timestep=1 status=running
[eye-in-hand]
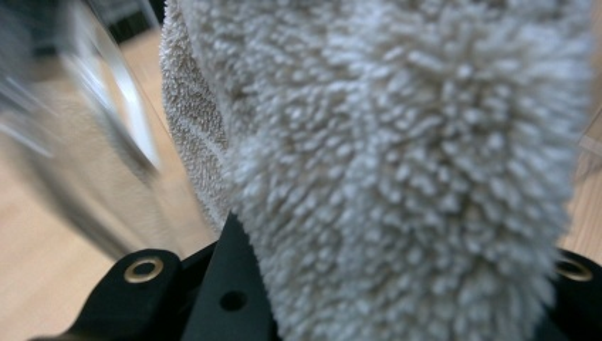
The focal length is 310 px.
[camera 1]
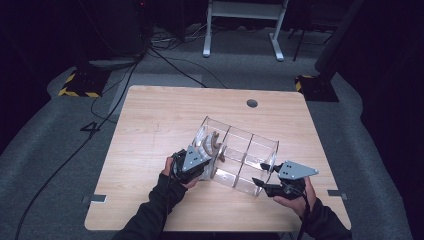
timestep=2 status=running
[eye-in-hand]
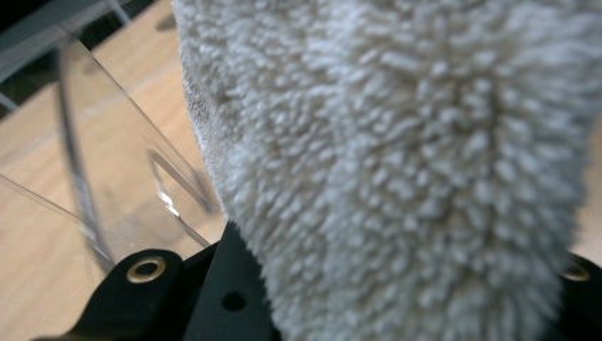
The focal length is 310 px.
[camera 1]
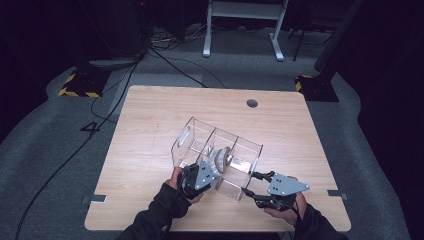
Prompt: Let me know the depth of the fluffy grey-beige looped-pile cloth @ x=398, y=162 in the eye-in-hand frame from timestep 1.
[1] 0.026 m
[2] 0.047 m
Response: [2]

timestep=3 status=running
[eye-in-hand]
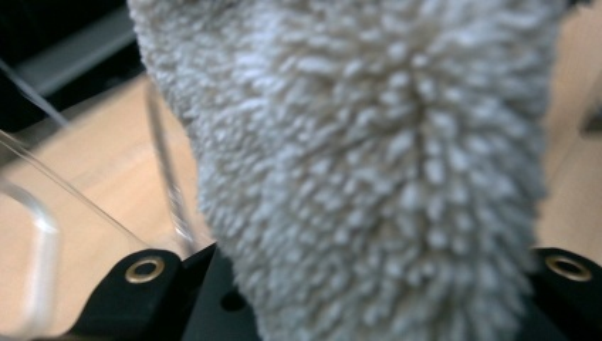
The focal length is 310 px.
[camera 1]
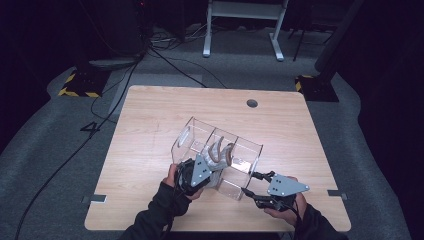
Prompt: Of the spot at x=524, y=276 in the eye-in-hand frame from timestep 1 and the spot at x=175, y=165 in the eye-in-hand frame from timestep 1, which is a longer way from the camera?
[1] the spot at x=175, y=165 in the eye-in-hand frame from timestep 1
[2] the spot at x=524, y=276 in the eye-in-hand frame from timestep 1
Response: [1]

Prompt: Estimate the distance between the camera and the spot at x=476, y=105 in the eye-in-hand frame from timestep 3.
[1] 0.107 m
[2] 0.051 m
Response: [2]

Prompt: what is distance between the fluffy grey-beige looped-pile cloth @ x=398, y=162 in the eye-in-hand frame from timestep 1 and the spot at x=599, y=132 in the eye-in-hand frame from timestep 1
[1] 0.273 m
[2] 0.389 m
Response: [1]

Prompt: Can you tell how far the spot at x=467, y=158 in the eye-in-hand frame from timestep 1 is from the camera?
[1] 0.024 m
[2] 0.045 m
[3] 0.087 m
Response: [2]

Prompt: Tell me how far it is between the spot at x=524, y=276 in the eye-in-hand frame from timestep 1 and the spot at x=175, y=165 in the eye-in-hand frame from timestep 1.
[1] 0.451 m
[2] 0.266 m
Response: [2]

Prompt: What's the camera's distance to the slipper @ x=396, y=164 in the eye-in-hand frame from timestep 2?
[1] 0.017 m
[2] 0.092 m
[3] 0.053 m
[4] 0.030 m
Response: [3]

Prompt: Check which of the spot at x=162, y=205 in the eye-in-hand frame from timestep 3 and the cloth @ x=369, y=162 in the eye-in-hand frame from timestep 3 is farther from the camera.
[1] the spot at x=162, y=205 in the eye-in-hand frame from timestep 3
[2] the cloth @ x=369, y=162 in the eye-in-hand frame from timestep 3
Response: [1]

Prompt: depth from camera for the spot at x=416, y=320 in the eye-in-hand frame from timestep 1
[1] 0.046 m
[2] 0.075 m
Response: [1]

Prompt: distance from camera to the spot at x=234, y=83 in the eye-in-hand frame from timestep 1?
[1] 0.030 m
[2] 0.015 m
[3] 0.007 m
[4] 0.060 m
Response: [4]

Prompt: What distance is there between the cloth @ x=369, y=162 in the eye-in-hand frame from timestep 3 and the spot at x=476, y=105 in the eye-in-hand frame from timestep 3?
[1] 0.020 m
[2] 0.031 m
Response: [1]

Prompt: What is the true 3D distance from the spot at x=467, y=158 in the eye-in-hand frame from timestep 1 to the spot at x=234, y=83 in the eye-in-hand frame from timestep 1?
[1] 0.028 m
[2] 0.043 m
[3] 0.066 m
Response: [2]

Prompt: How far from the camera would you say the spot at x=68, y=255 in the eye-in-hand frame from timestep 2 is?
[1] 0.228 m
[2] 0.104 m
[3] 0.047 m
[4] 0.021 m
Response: [1]

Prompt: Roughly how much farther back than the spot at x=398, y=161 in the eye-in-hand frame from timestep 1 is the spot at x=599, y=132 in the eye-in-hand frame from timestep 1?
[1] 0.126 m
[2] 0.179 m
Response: [2]

